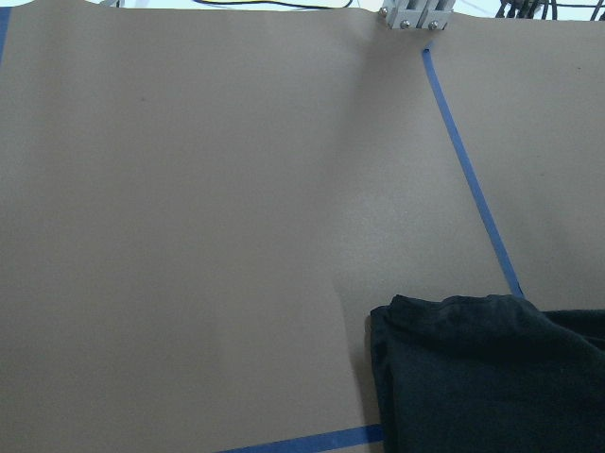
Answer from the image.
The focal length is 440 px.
> In terms of distance from the camera, does the point at (88, 420) exceed the point at (214, 158)?
No
> In terms of distance from the camera, does the point at (384, 61) exceed the point at (405, 249)?
Yes
> In terms of distance from the camera, does the point at (565, 86) exceed the point at (285, 367)?
Yes
> What depth does the camera see the point at (445, 375) at?
Estimated at 30.3cm.
